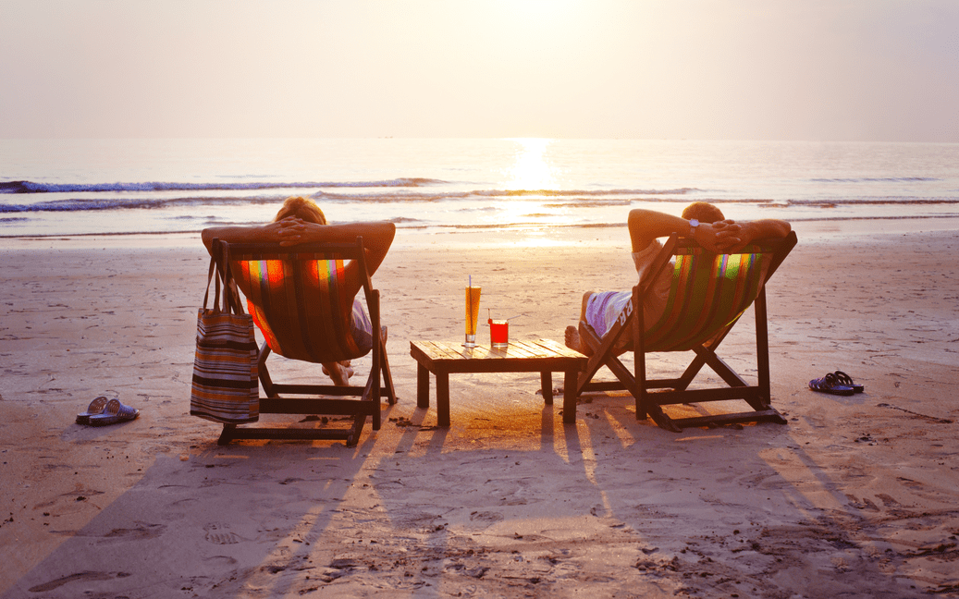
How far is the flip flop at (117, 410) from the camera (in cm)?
395.9
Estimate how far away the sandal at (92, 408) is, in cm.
398.2
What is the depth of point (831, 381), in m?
4.562
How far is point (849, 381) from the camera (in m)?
4.582
